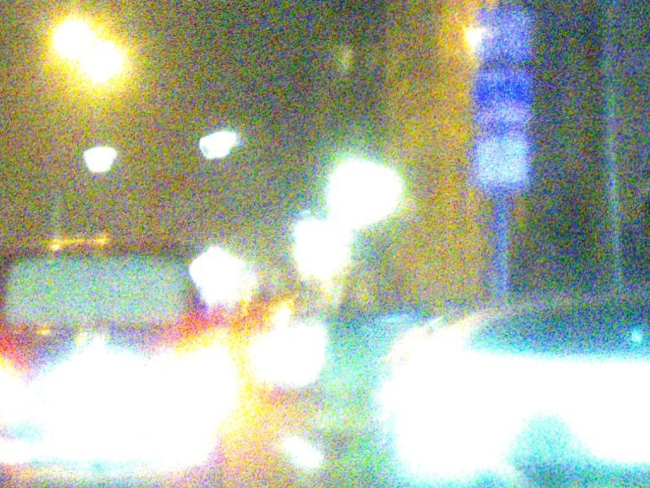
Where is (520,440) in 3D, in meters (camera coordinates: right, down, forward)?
(1.42, 1.43, 21.68)

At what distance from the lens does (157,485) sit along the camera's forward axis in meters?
20.7

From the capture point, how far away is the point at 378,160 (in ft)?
214

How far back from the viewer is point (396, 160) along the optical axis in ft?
214

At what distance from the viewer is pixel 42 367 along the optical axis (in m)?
20.6

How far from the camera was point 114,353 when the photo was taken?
20663 mm

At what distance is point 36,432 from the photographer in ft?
67.7

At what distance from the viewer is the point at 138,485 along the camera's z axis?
20658 mm

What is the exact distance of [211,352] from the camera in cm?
2073

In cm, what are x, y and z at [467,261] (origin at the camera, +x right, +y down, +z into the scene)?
(265, 32, 5529)

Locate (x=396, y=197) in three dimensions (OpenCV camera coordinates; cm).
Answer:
(158, -103, 6545)

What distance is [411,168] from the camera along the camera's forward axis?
213 feet

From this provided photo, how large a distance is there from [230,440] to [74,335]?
131 cm
